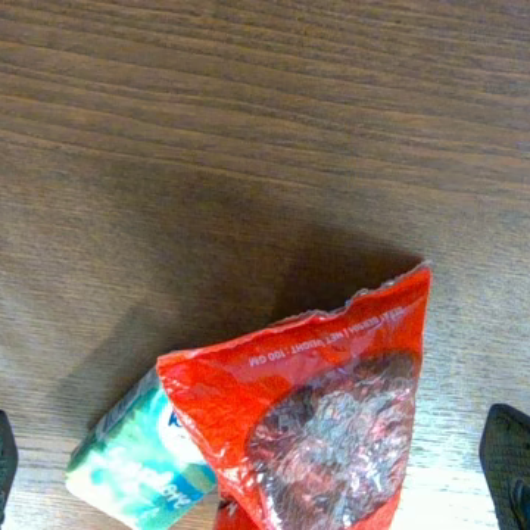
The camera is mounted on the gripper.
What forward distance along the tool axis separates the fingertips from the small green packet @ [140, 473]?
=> 6.9 centimetres
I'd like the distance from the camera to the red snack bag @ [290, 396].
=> 15.8 centimetres
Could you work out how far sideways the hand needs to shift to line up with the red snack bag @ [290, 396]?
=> right by 1.4 centimetres
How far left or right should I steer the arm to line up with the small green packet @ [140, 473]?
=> left by 4.6 centimetres
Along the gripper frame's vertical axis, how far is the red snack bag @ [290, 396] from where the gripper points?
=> down by 3.6 centimetres
